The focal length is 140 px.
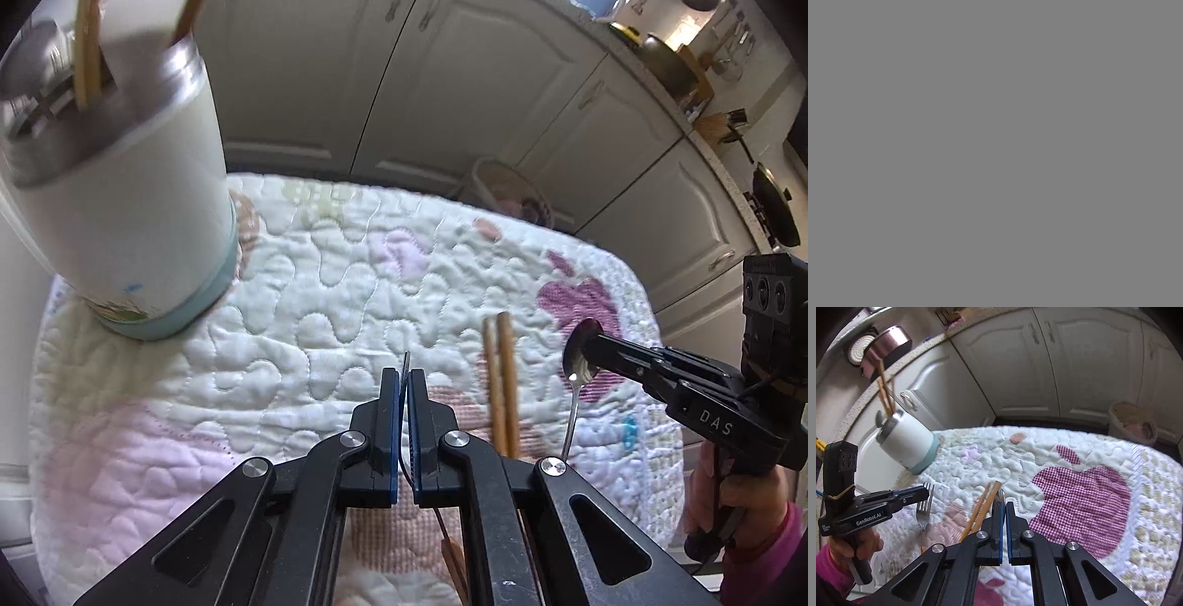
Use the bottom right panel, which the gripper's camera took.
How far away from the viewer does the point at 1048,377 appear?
560 millimetres

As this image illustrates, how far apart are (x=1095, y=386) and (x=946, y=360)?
0.743 metres

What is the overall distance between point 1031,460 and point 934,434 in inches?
10.32

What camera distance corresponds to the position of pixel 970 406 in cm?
75.5

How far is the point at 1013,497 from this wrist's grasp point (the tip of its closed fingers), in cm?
4.5

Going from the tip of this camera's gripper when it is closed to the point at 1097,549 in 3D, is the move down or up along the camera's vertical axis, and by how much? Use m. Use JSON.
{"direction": "down", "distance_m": 0.045}

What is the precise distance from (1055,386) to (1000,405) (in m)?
0.406

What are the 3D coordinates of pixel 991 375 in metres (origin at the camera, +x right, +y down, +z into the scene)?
(-0.051, -0.532, 0.663)

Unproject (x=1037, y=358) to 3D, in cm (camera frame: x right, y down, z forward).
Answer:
(17.0, -50.9, 48.3)

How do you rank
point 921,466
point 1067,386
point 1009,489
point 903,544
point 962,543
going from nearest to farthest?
point 962,543 < point 1009,489 < point 903,544 < point 921,466 < point 1067,386

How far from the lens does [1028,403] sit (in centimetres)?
78.1

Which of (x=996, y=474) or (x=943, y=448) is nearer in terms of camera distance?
(x=996, y=474)

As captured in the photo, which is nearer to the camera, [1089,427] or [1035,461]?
[1035,461]

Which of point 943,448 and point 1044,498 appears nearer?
point 1044,498

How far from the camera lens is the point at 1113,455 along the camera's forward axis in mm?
136

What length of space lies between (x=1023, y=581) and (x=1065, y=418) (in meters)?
0.859

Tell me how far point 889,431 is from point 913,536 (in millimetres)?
194

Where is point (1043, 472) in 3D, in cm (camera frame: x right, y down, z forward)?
(5.2, 0.3, 16.9)

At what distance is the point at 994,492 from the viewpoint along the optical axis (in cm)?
17.9

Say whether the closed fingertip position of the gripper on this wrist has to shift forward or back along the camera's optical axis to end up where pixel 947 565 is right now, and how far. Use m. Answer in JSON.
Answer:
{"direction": "back", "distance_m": 0.069}

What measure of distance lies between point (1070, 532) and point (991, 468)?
13.5 cm

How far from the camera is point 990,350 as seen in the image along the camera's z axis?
50.8cm

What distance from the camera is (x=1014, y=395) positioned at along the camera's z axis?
75.8 centimetres

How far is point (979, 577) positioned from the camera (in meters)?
0.135

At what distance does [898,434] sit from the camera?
0.204 m

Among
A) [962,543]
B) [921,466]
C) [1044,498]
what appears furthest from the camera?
[921,466]

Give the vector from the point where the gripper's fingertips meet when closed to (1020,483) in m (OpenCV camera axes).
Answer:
(0.024, -0.020, 0.047)
